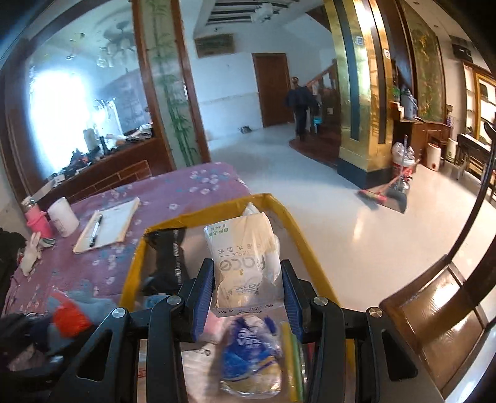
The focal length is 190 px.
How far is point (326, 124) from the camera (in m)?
2.69
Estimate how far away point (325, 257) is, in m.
1.14
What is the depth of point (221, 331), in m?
0.15
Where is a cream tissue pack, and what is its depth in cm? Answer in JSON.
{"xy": [245, 263], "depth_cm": 11.1}
